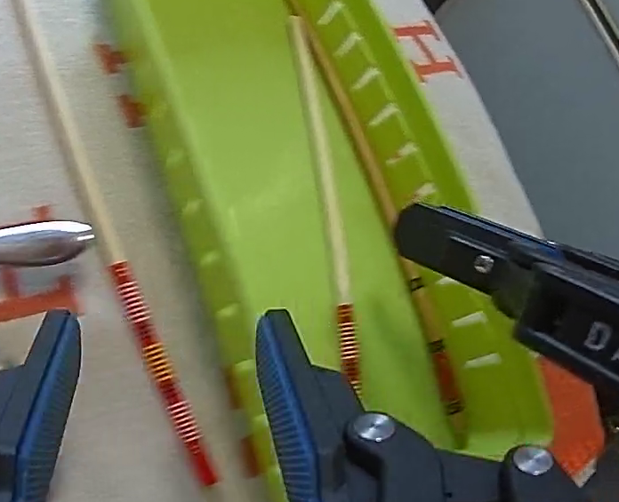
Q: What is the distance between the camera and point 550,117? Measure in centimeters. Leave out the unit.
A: 61.3
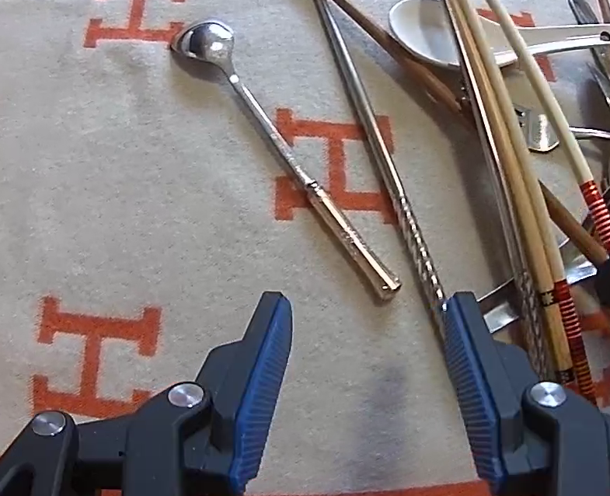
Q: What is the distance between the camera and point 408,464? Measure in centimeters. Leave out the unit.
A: 15.0
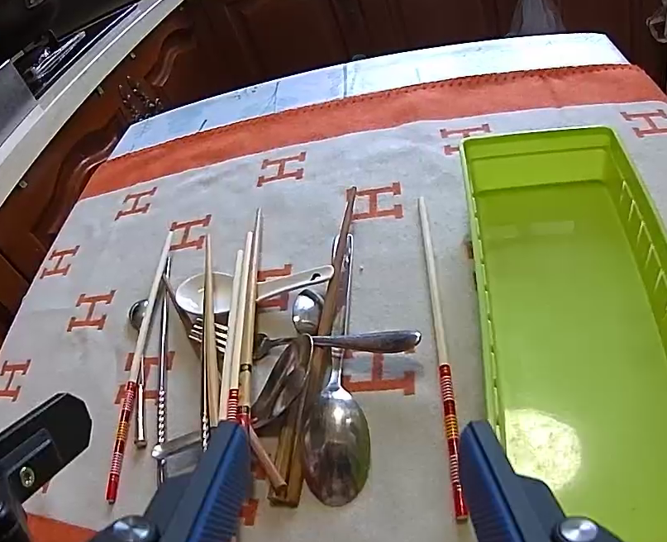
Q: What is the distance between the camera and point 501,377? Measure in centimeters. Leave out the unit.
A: 26.7
